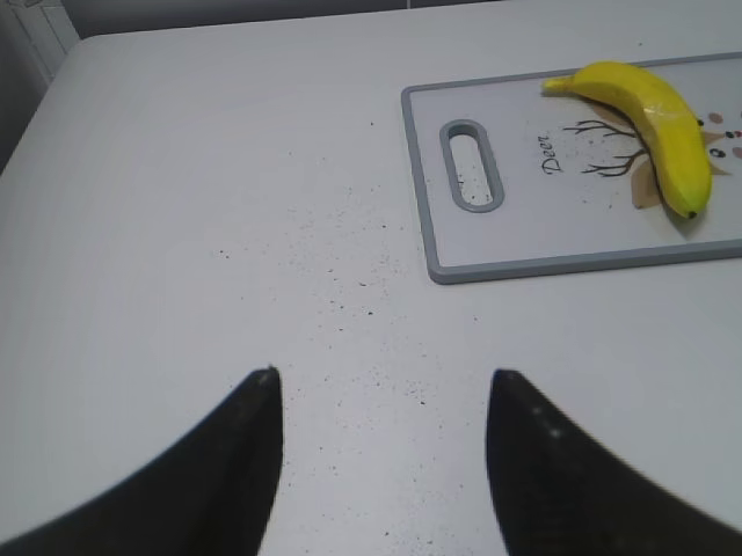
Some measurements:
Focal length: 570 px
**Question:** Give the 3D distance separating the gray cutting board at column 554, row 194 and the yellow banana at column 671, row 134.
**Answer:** Around 0.094 m.

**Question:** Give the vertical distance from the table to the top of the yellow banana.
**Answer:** Around 0.039 m.

